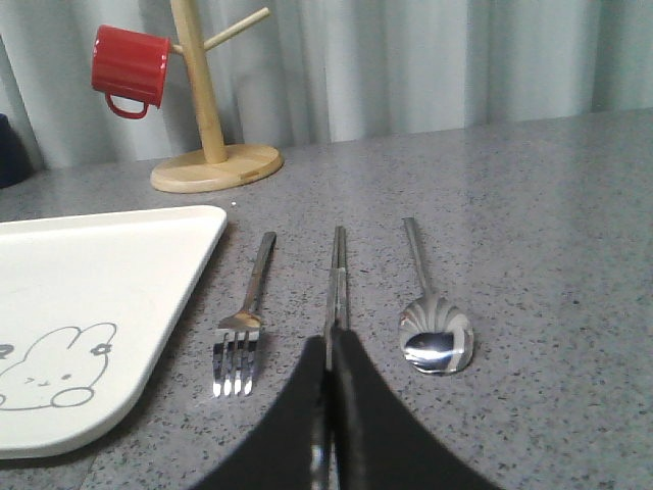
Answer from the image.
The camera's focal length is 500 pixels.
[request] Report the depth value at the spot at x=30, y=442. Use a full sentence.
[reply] Measured from the camera, the spot at x=30, y=442 is 20.9 cm away.
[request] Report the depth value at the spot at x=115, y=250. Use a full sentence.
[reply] Measured from the camera, the spot at x=115, y=250 is 40.6 cm away.
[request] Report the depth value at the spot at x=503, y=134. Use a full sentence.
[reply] Measured from the camera, the spot at x=503, y=134 is 60.3 cm away.
